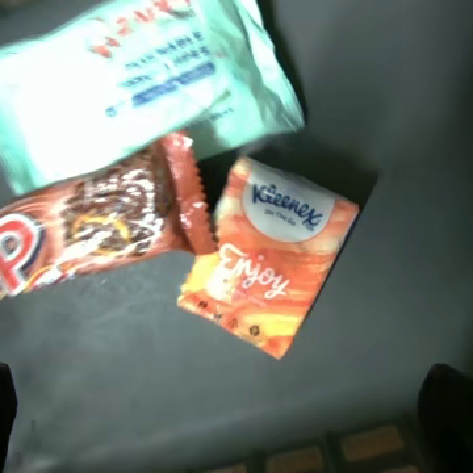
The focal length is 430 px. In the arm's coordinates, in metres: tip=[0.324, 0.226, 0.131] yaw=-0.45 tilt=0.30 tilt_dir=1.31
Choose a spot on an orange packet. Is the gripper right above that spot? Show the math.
Orange packet: at (284, 221)
Spot straight below the gripper: (222, 286)
Offset right in the picture ≈ 0.024 m
Offset up in the picture ≈ 0.028 m
Picture right, in the arm's axes = (cos(yaw), sin(yaw)) = (cos(-0.45), sin(-0.45)) = (0.900, -0.435)
Picture up, in the arm's axes = (-sin(yaw), cos(yaw)) = (0.435, 0.900)
Move = offset right * picture right + offset up * picture up = 0.024 * (0.900, -0.435) + 0.028 * (0.435, 0.900) = (0.034, 0.015) m
Target = tip + move = (0.324, 0.226) + (0.034, 0.015) = (0.358, 0.241) m
Length of the move = sqrt(0.034^2 + 0.015^2) = 0.037 m
Lined up (within 0.02 m)? 0.037 >= 0.02, so no
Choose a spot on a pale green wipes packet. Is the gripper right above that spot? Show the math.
Pale green wipes packet: at (153, 67)
Spot straight below the gripper: (222, 286)
Offset right in the picture ≈ -0.029 m
Offset up in the picture ≈ 0.088 m
Picture right, in the arm's axes = (cos(yaw), sin(yaw)) = (cos(-0.45), sin(-0.45)) = (0.900, -0.435)
Picture up, in the arm's axes = (-sin(yaw), cos(yaw)) = (0.435, 0.900)
Move = offset right * picture right + offset up * picture up = -0.029 * (0.900, -0.435) + 0.088 * (0.435, 0.900) = (0.012, 0.092) m
Target = tip + move = (0.324, 0.226) + (0.012, 0.092) = (0.336, 0.318) m
Length of the move = sqrt(0.012^2 + 0.092^2) = 0.093 m
Lined up (within 0.02 m)? 0.093 >= 0.02, so no
